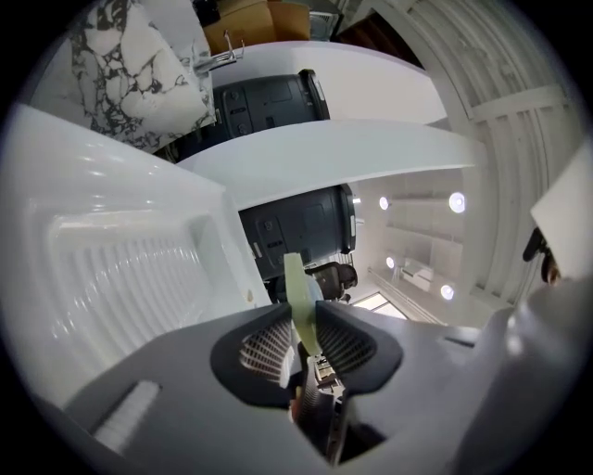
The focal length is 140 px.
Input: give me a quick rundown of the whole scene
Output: it's a tilted fisheye view of a bright indoor space, with a grey gripper at the bottom and a pale yellow-green strip between its jaws. a glossy white ridged surface fills the left side, and there's a black and white marble-patterned surface with a metal faucet at the top. big dark bin-like containers sit in the middle, and round lights shine from the ceiling on the right.
Input: Camera-to-pixel column 371, row 301 range in cm? Number only.
Output: 633.0
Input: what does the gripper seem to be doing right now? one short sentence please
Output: it seems to be holding a pale yellow-green strip between its jaws, near a glossy white ridged surface.
Input: depth from camera for the spot located at column 296, row 297
[cm] Number only.
Output: 10.8
Input: Checking: how far is pixel column 363, row 236 from the spot located at column 296, row 297 in cm? Number only.
Output: 656.8
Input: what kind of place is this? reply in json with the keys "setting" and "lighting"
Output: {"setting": "indoor room with a kitchen-like area", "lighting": "bright ceiling lights"}
